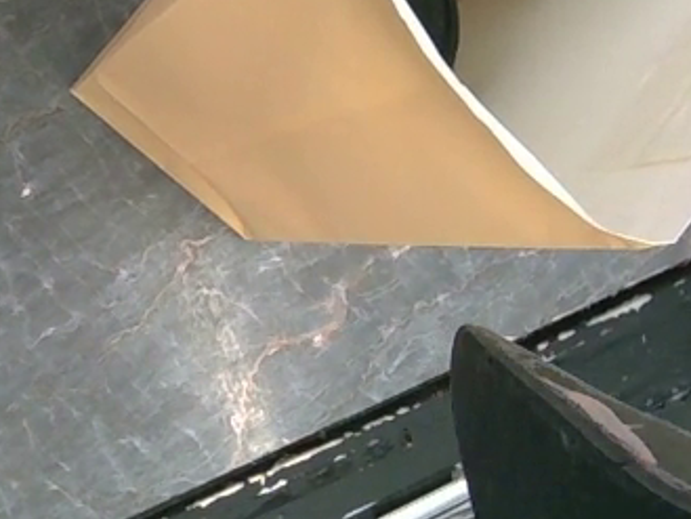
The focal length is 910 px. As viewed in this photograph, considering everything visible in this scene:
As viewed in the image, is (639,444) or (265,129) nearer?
(639,444)

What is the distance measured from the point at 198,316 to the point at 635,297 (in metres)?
0.26

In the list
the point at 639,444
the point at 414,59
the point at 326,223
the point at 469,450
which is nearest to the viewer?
the point at 639,444

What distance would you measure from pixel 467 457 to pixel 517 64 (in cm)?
21.3

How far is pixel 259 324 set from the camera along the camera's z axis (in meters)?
0.45

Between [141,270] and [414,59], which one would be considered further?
[141,270]

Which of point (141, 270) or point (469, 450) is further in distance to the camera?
point (141, 270)

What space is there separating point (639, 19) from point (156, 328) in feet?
0.81

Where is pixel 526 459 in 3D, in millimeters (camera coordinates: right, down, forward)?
(22, 25, 121)

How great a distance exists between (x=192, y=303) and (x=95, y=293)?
0.05 metres

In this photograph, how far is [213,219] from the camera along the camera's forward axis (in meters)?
0.44

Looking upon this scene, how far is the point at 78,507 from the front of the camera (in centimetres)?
41.0

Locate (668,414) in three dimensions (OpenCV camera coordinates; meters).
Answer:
(0.181, 0.088, 0.557)

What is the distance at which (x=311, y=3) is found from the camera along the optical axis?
20.1 centimetres

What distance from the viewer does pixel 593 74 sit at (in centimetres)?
28.5

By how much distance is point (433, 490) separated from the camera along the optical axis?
0.49 meters

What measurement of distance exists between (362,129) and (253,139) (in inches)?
2.93

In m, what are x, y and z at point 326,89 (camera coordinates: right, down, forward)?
(-0.006, -0.043, 0.231)

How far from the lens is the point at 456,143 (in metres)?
0.21

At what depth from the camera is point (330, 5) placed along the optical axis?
7.74 inches

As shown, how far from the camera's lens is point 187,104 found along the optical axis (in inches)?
12.30

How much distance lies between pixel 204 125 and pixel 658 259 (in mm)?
332

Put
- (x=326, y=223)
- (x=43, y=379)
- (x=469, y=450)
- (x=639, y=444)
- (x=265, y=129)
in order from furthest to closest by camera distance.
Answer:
(x=43, y=379), (x=326, y=223), (x=265, y=129), (x=469, y=450), (x=639, y=444)
